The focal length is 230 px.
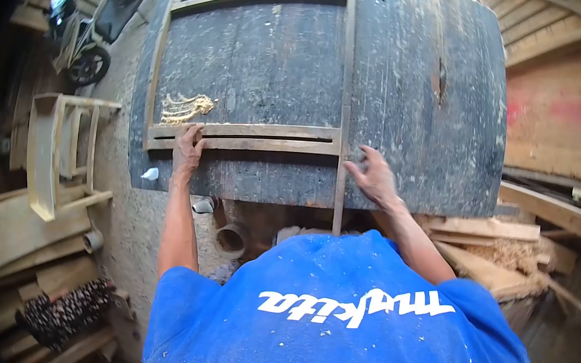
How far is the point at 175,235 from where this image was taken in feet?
1.346

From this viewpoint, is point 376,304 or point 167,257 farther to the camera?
point 167,257

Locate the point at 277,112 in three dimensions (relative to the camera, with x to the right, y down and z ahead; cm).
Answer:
(-3.8, -18.5, 60.9)

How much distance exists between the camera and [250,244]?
141.3 cm

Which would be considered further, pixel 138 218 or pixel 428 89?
pixel 138 218

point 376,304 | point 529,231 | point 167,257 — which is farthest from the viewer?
point 529,231

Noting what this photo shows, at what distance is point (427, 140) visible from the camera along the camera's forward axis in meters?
0.575

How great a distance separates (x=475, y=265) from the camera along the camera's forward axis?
0.892 meters

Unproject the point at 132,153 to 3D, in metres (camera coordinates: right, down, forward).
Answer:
(-0.564, -0.107, 0.679)

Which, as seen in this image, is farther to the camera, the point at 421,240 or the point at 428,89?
the point at 428,89

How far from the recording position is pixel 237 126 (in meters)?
0.611

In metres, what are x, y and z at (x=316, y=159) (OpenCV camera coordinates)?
(0.070, -0.060, 0.620)

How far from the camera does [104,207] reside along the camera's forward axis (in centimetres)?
162.5

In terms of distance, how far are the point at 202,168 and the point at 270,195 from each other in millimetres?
222

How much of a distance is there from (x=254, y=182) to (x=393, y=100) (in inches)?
17.69

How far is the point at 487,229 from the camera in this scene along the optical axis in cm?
96.5

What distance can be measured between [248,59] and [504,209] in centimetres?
102.8

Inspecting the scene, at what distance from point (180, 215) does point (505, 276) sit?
1.386 m

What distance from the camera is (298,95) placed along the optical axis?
1.959 feet

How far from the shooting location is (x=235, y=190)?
2.149 ft

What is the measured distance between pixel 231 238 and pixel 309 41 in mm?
1166

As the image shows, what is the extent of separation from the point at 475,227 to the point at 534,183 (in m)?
0.479

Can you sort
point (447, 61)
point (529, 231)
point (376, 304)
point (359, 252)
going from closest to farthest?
point (376, 304) < point (359, 252) < point (447, 61) < point (529, 231)
